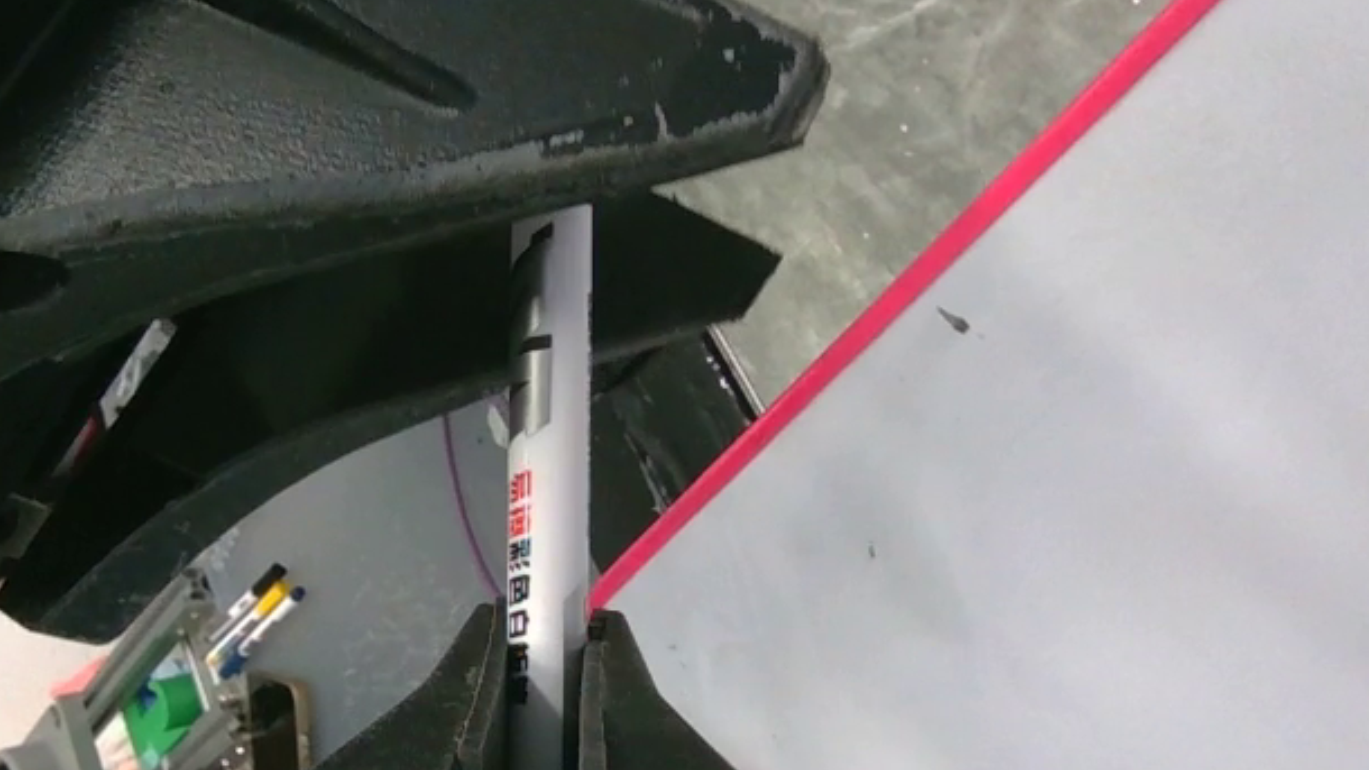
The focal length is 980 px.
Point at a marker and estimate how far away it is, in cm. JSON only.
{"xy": [546, 486], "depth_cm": 11.9}
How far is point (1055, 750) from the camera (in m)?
0.255
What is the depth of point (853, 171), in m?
0.412
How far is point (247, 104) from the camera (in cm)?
9.8
